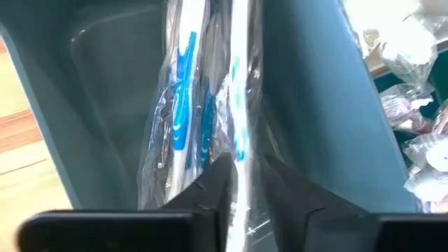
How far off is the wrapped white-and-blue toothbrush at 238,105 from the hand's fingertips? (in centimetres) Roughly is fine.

3 centimetres

